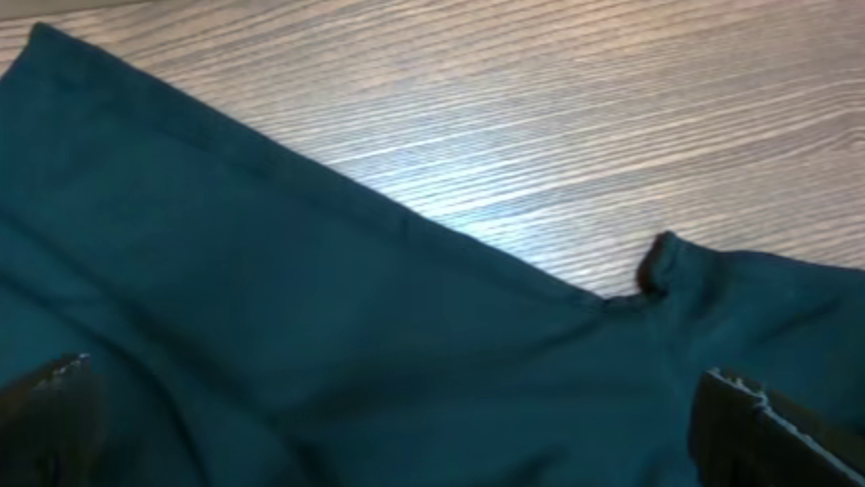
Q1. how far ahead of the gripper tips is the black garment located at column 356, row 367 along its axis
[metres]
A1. The black garment: 0.176 meters.

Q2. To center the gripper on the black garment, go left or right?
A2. Left, no doubt.

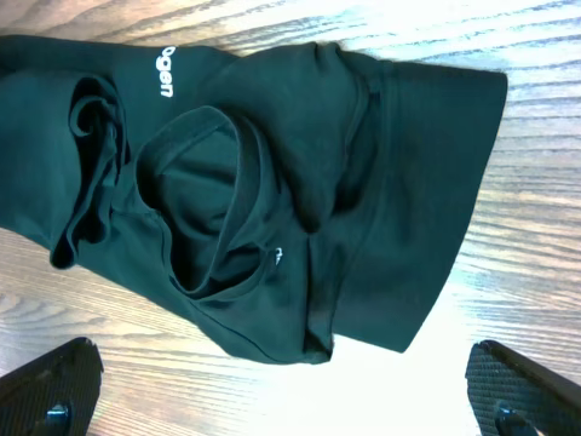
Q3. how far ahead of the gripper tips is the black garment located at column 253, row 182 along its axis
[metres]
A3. The black garment: 0.129 meters.

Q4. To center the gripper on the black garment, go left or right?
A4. Left, no doubt.

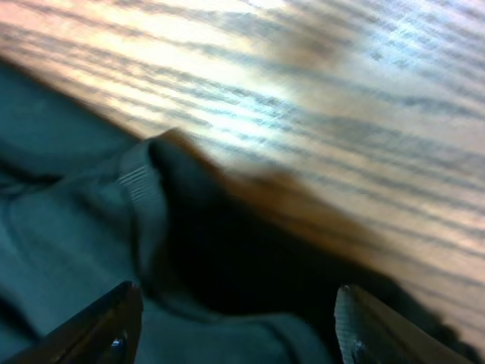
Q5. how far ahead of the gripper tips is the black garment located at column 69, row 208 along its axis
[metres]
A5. The black garment: 0.048 meters.

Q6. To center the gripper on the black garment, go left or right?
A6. Left, no doubt.

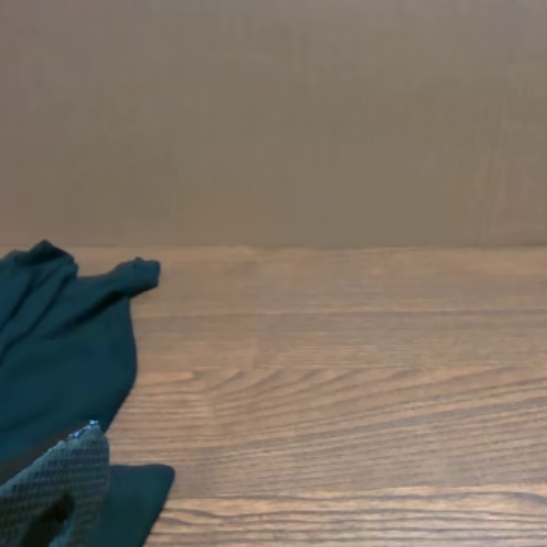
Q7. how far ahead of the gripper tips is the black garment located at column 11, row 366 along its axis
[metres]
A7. The black garment located at column 11, row 366: 0.237 meters.

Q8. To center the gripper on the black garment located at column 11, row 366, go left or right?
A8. Left, no doubt.

